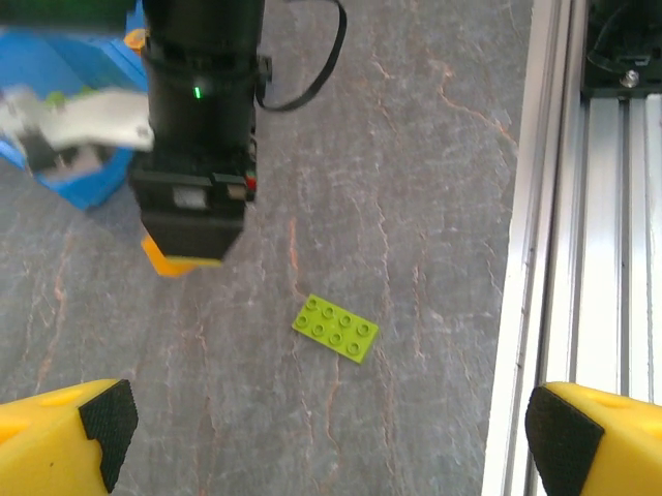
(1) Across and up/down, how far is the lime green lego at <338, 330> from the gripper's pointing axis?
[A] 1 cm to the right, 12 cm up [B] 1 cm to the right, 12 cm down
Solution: [B]
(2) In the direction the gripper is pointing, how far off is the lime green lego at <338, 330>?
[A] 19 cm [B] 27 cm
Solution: [A]
